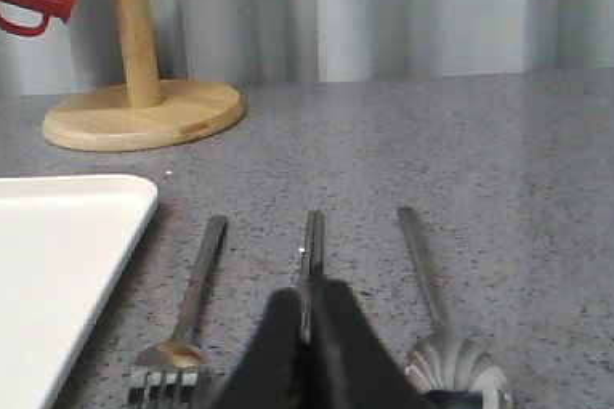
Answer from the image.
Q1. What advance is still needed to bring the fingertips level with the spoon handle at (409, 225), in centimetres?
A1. Approximately 26.2 cm.

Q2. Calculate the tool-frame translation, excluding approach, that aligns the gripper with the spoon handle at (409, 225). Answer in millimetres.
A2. Right by 53 mm, down by 117 mm.

